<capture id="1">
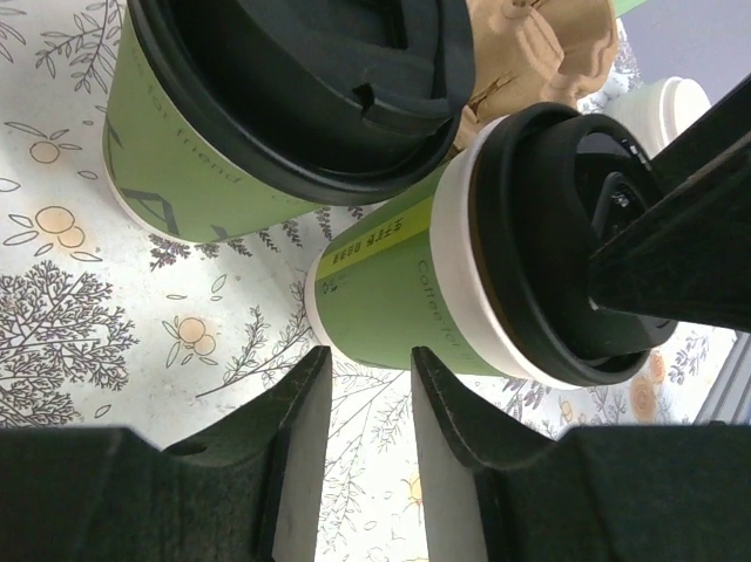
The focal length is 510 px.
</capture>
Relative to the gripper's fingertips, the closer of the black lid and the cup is the cup.
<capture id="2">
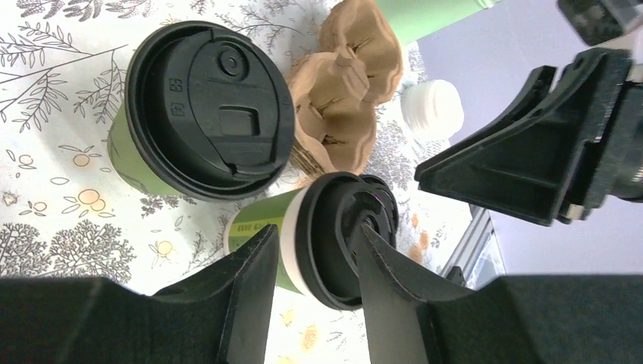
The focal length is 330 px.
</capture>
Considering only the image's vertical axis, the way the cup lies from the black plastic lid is down.
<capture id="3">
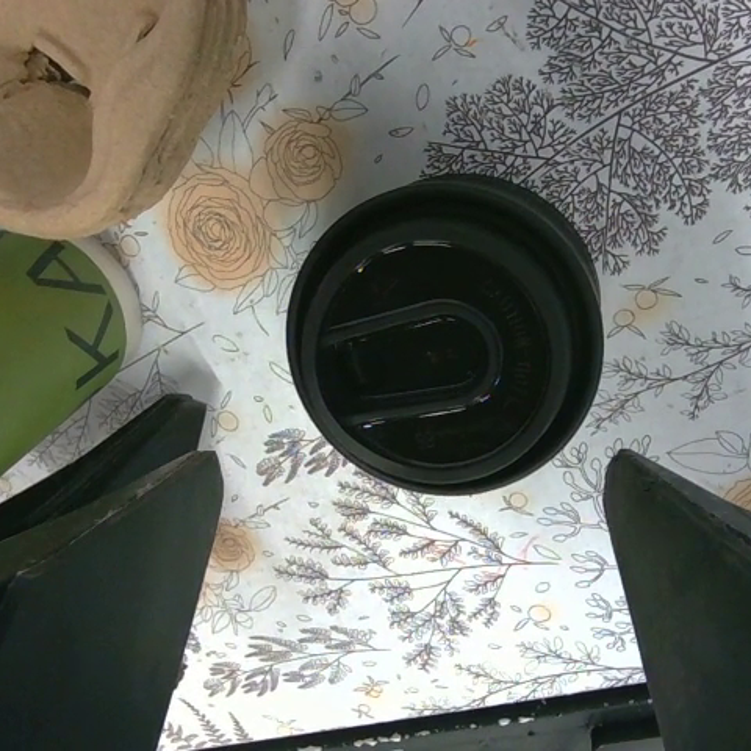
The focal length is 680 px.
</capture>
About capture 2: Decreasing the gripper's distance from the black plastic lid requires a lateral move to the left.
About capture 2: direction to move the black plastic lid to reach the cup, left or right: right
